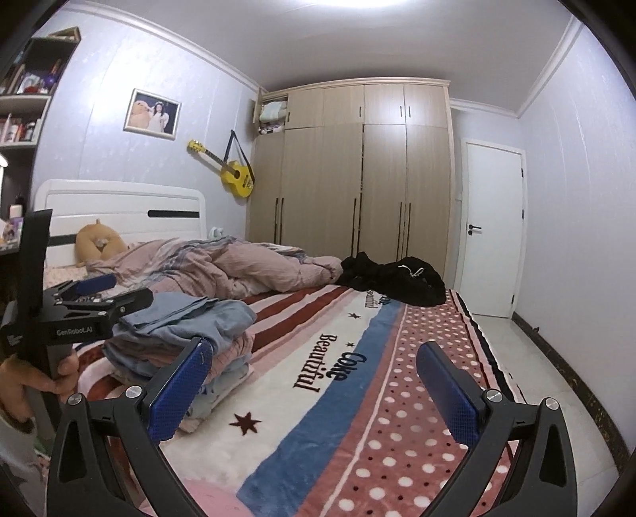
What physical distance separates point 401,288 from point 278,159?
202.8 centimetres

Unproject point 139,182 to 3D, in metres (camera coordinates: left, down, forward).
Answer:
(1.286, -0.658, 1.412)

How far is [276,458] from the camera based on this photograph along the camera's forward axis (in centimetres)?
26.8

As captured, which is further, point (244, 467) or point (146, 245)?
point (146, 245)

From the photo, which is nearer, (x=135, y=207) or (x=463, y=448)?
(x=463, y=448)

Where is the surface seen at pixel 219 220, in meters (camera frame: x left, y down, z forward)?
(0.939, -0.501, 2.329)

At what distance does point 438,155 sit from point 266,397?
7.489ft

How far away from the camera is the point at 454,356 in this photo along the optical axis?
551 mm

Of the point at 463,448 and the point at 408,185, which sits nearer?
the point at 463,448

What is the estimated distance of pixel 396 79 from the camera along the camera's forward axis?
1803 mm

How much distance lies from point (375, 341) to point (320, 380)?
0.840 ft

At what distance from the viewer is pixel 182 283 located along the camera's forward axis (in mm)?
875

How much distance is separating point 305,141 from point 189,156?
1.18 meters

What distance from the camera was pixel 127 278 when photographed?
0.91m

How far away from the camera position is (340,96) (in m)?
2.07

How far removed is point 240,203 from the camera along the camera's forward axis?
8.498ft

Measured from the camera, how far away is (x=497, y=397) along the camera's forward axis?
0.06 meters

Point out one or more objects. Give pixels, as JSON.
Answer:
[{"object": "plush toy", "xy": [99, 240]}]
